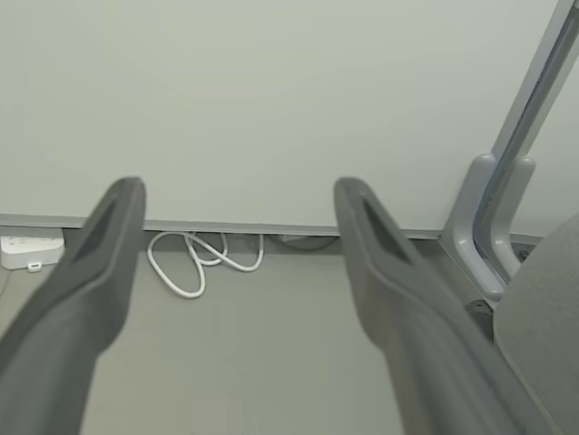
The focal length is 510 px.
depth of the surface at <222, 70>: 67.0 cm
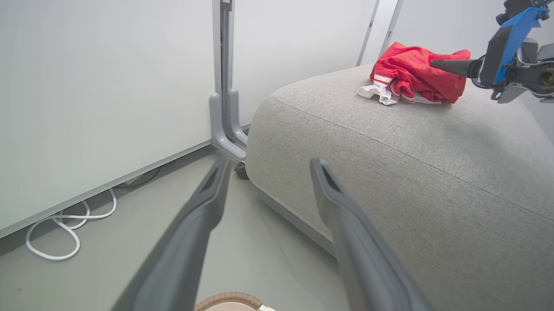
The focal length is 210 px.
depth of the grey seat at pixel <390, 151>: 30.7 cm
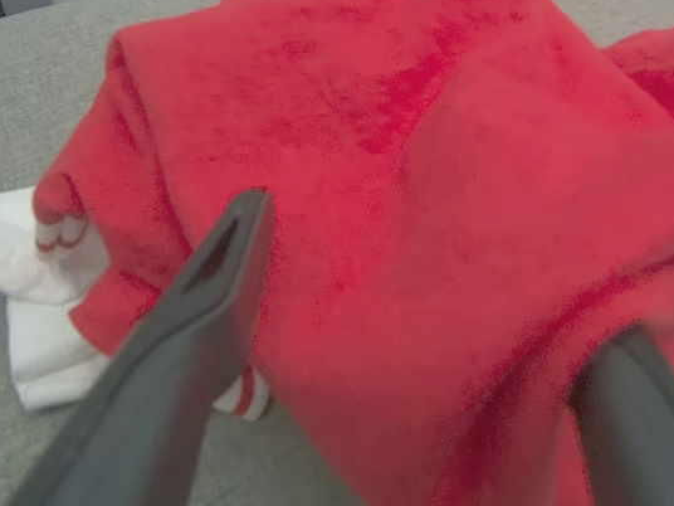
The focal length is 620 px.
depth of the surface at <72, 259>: 15.3 cm
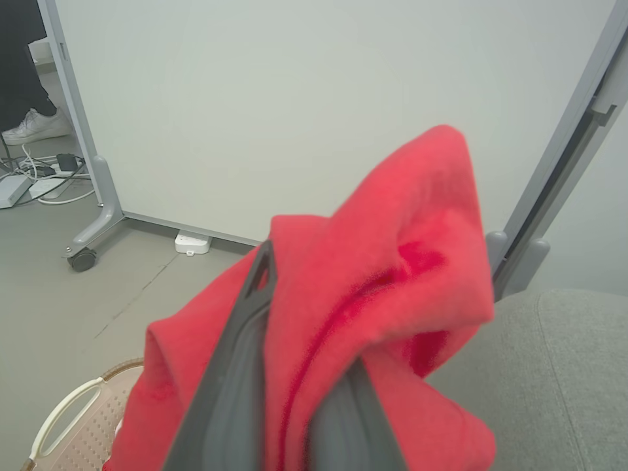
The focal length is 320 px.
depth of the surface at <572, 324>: 34.5 cm
